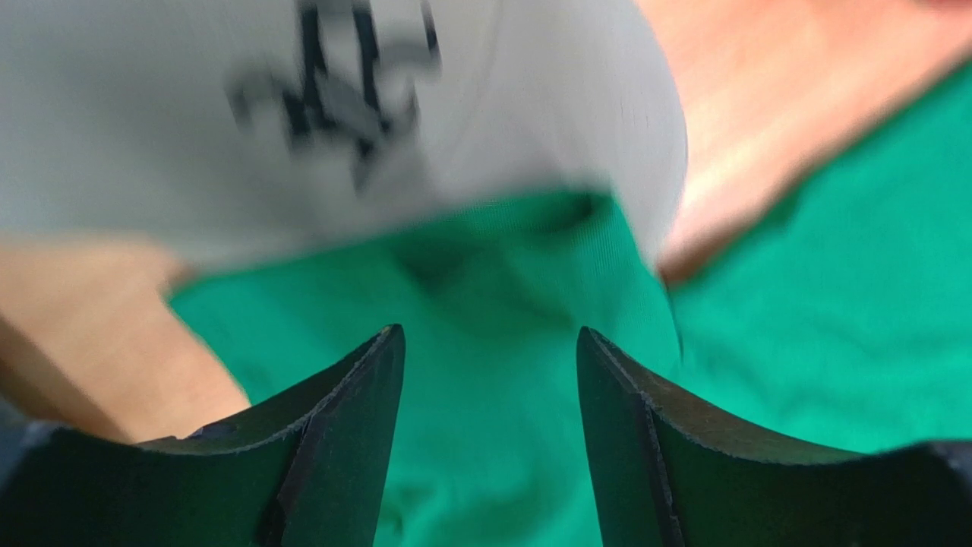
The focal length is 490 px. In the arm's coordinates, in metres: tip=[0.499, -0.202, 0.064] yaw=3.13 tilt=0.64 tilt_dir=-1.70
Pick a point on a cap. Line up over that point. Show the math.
Cap: at (258, 130)
Going straight down, the gripper lands at: (480, 298)
Error right in the image ≈ -0.076 m
Error up in the image ≈ 0.062 m
Image right, in the arm's axes = (cos(yaw), sin(yaw)) = (cos(3.13), sin(3.13)) = (-1.000, 0.012)
Image up, in the arm's axes = (-sin(yaw), cos(yaw)) = (-0.012, -1.000)
Move = error right · image right + error up · image up = -0.076 · (-1.000, 0.012) + 0.062 · (-0.012, -1.000) = (0.075, -0.063) m
Goal = tip + move = (0.499, -0.202) + (0.075, -0.063) = (0.574, -0.265) m
Distance to move = √(0.075² + (-0.063)²) = 0.098 m
Already lined up (within 0.02 m)? 0.098 ≥ 0.02, so no
